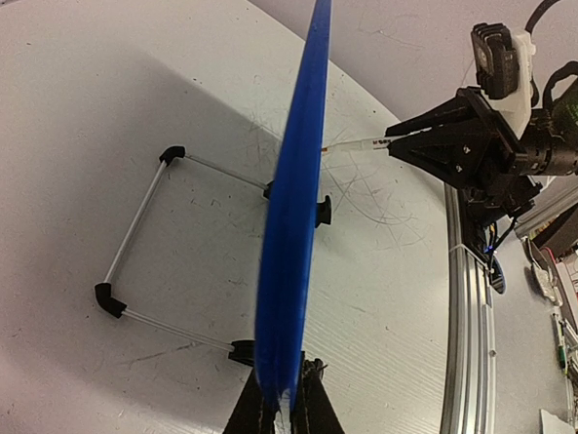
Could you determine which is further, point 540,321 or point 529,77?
point 540,321

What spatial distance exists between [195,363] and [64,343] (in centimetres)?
9.0

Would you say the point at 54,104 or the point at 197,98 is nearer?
the point at 54,104

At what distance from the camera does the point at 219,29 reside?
0.458 metres

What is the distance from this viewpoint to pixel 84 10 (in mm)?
317

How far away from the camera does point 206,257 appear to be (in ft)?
0.844

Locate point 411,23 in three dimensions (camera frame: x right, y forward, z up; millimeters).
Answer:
(246, 552, 381)

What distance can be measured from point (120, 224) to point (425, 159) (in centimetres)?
25.2

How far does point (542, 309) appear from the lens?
620mm

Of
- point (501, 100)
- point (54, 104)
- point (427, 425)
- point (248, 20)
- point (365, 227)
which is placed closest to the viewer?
point (501, 100)

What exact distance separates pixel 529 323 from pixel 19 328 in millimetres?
780

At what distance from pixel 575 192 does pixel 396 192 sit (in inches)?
22.77

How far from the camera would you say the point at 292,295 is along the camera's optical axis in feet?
0.171

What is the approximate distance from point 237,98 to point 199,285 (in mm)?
244

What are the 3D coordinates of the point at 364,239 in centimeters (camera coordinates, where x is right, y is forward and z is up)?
(8.7, 37.9, -2.6)

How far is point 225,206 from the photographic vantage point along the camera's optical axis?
0.294 m

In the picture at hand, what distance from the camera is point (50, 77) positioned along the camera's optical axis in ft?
0.811

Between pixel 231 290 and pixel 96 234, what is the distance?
113 mm

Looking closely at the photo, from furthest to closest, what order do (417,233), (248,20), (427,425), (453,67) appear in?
(453,67)
(248,20)
(417,233)
(427,425)

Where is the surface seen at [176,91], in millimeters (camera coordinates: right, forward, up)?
(-124, 335, 138)

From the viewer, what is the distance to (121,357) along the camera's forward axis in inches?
7.21

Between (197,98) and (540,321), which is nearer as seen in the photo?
(197,98)

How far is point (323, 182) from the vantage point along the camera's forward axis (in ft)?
1.285
